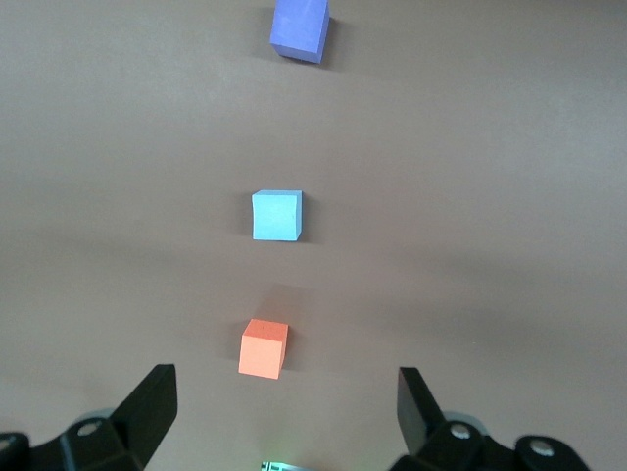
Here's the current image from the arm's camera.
Q: Could you tell me how far to the left or right the orange block located at x=265, y=338 is from the fingers? I need it in cm.
A: 6 centimetres left
Q: How far to go forward till I'm level with the blue block located at x=301, y=20? I need it in cm.
A: around 32 centimetres
Q: How far does the arm still need to advance before the fingertips are even with the orange block located at x=265, y=338? I need it in cm.
A: around 38 centimetres
